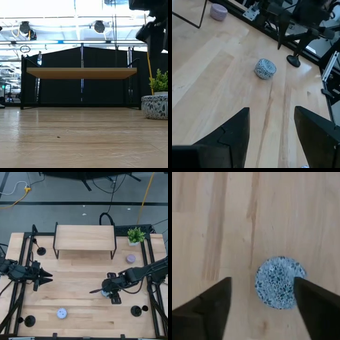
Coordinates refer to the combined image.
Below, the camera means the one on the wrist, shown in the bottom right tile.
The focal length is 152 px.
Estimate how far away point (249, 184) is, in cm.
21.9
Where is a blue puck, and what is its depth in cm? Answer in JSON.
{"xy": [280, 282], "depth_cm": 16.9}
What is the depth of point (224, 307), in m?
0.085
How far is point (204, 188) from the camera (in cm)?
22.7
